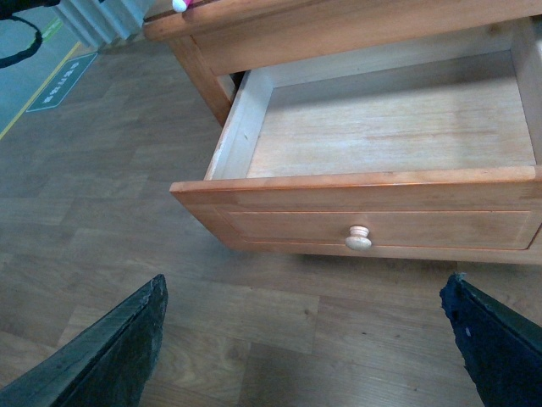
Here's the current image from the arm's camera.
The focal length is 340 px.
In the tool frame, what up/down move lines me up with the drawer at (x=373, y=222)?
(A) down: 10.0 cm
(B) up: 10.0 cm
(A)

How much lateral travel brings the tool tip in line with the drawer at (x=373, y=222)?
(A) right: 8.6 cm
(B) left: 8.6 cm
(A)

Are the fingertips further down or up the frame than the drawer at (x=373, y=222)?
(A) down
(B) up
(A)

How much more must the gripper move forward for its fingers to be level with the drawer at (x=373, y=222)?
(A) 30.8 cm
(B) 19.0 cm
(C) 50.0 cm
(B)

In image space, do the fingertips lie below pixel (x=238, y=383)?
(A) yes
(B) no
(B)

